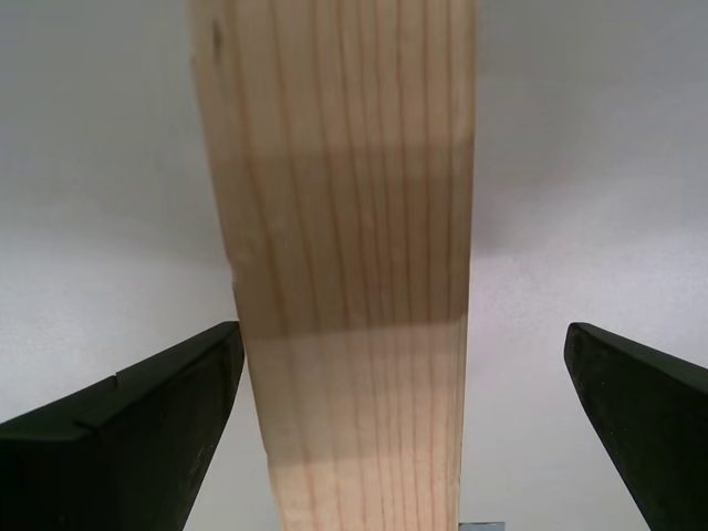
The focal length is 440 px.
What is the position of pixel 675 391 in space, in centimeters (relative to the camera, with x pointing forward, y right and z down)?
(7.3, 5.3, 2.1)

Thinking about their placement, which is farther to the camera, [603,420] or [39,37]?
[39,37]

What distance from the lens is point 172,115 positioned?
4.83 inches

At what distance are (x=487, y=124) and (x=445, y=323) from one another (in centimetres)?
6.6

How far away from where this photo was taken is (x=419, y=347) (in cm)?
8.9

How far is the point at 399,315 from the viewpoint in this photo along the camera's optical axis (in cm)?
8.7

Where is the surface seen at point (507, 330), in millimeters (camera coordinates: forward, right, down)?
(154, 51, 22)

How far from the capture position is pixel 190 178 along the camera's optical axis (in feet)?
0.42

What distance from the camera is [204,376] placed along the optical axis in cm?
8.4

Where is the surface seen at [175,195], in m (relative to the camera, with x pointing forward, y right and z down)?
(0.131, -0.057, -0.022)

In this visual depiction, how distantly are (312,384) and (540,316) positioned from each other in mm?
97

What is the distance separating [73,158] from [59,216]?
0.064 ft

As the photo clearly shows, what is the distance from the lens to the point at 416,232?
3.19 inches

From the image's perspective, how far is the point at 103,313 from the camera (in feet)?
0.48

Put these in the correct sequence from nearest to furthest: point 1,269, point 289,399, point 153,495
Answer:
point 153,495
point 289,399
point 1,269

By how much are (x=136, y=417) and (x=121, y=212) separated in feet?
0.29

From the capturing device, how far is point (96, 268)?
140 mm

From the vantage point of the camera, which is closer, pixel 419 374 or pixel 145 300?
pixel 419 374

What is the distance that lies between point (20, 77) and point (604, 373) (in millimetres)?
165

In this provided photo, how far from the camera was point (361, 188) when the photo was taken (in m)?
0.08

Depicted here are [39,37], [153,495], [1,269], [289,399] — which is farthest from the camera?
[1,269]

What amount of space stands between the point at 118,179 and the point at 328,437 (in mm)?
98
